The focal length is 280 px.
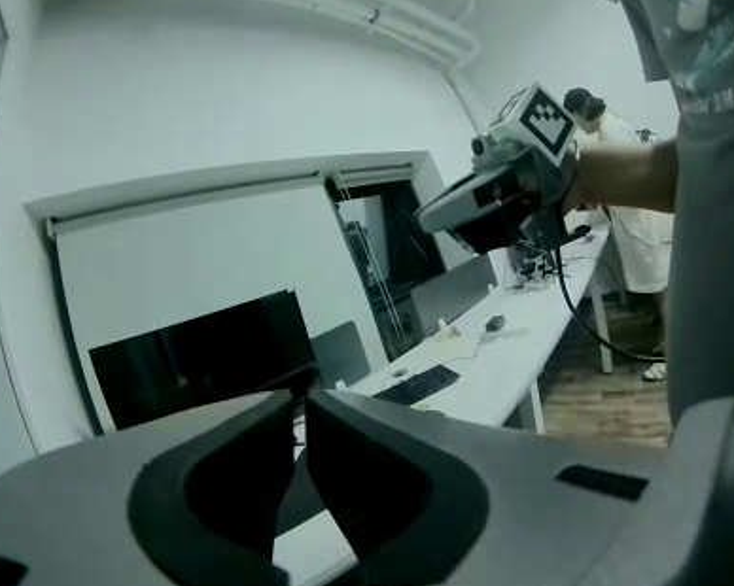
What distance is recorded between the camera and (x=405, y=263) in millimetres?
2164

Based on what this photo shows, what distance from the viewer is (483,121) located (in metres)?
2.528

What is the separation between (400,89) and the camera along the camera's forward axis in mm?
1866

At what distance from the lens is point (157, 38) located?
799 mm

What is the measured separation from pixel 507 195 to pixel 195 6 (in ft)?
6.488

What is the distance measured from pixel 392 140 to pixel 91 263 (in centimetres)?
172.0

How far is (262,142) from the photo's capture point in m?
1.081

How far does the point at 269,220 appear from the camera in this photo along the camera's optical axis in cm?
120.2

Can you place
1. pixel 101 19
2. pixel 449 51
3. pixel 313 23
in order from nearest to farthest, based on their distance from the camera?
pixel 101 19 → pixel 313 23 → pixel 449 51

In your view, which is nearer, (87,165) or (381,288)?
(87,165)

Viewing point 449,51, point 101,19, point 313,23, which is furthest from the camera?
point 449,51

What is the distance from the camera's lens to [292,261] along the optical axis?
124.4 cm

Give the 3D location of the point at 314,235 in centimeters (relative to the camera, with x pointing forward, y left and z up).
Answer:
(134.0, 24.8, 27.9)

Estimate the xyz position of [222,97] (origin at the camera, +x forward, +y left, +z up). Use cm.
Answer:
(98.8, 62.8, 89.1)

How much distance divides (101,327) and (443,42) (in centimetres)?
322.4

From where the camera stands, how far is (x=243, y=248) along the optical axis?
1108 millimetres

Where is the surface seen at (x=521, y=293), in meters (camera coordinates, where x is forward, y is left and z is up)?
(1.523, -0.839, -0.020)

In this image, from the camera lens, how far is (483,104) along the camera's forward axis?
262.7cm

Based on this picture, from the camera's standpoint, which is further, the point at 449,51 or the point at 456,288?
the point at 449,51

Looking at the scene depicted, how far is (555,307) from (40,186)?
6.654 ft

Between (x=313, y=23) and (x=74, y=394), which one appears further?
(x=313, y=23)

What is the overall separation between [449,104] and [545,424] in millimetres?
2591

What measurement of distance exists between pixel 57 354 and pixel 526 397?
1.486 meters
